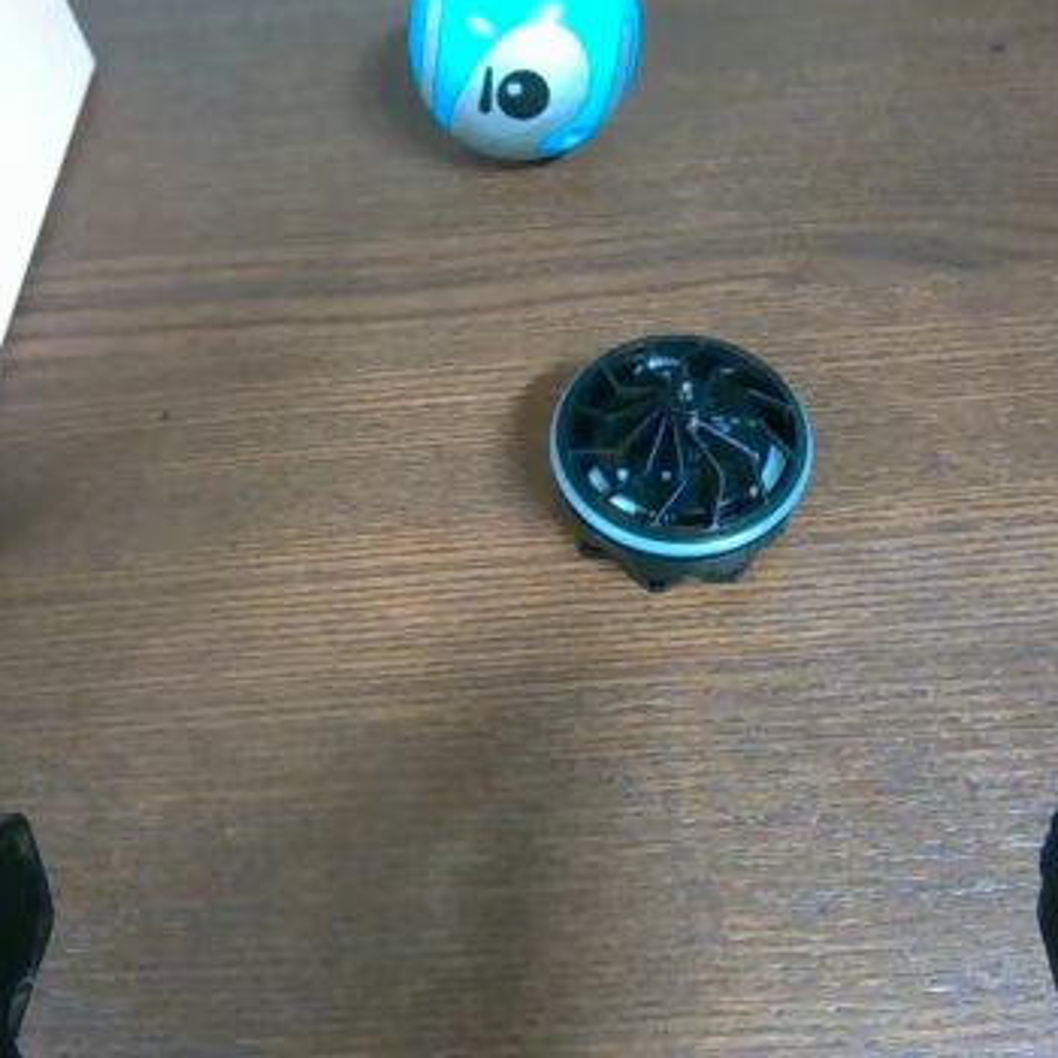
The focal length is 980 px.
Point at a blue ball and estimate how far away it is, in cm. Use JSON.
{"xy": [521, 34], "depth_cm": 23.1}
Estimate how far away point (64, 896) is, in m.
0.183
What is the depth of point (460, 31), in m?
0.235
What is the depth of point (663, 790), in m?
0.186
